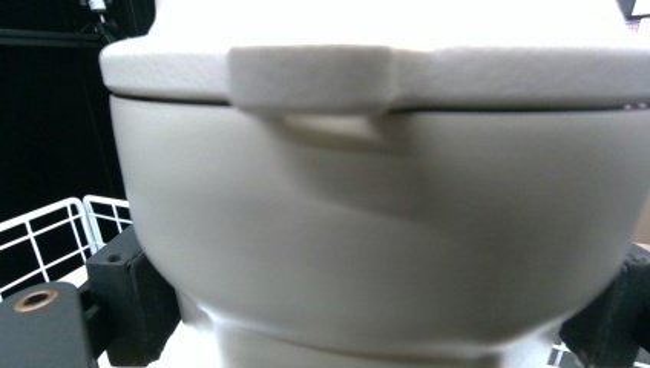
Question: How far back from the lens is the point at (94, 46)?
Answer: 40.3 inches from the camera.

